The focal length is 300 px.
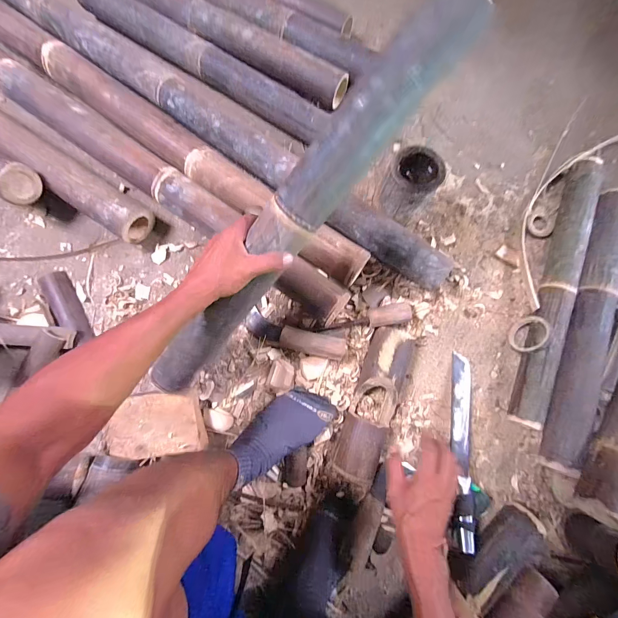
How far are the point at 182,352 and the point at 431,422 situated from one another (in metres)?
0.481

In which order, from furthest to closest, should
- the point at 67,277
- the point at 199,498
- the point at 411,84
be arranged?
the point at 67,277 > the point at 411,84 > the point at 199,498

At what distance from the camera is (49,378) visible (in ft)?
0.922

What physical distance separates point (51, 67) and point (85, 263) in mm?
427

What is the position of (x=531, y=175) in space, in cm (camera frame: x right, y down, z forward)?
(50.4, -30.3, 67.5)

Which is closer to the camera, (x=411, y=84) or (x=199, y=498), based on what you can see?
(x=199, y=498)

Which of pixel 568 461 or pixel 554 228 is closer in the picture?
pixel 568 461

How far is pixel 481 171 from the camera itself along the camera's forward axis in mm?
685

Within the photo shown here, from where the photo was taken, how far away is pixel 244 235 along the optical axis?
404mm

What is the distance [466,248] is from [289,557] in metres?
0.696

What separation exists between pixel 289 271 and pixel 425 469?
0.379 meters

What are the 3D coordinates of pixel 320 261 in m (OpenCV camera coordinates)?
(0.022, -0.092, 0.576)

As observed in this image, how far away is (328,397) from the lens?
582 mm

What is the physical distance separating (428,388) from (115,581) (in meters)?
0.557

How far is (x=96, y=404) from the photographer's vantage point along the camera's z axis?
296 millimetres

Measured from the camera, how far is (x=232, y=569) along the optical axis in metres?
0.399

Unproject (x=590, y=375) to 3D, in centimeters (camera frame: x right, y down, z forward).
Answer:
(50.6, 12.0, 53.5)

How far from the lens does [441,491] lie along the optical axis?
0.408 m

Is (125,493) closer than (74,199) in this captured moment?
Yes

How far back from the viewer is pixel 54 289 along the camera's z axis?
628 mm

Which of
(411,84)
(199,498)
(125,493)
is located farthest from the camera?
(411,84)

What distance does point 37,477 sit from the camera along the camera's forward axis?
0.248m

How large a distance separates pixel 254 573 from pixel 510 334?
26.25 inches
